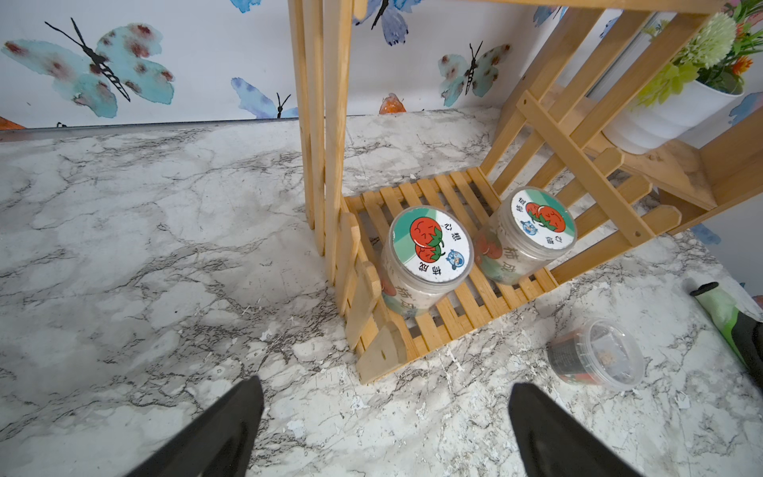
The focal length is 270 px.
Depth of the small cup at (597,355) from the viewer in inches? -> 11.3
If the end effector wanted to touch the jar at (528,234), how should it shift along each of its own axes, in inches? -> right 5.8, down 1.1, forward 7.4
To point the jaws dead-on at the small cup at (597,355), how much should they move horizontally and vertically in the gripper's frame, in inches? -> right 9.0, down 5.6
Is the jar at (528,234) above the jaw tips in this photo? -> Yes.
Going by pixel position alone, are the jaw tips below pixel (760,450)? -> No.
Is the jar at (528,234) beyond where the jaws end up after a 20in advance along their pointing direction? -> No.
